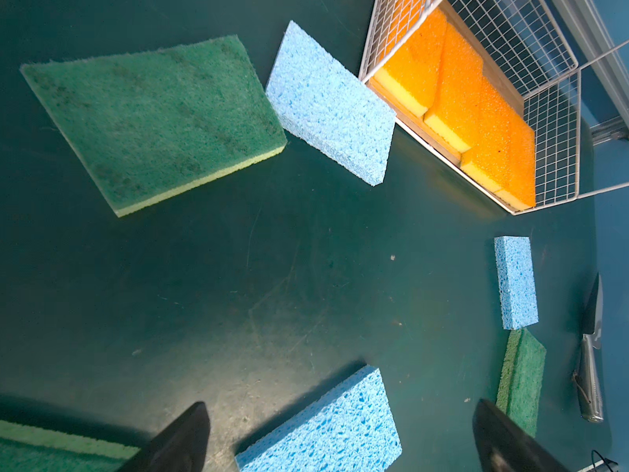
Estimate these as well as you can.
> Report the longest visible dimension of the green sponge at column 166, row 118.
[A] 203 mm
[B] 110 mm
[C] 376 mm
B
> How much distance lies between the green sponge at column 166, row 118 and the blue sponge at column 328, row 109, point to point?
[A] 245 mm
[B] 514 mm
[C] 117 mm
C
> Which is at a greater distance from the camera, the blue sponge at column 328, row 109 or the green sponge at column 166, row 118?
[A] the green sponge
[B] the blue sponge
B
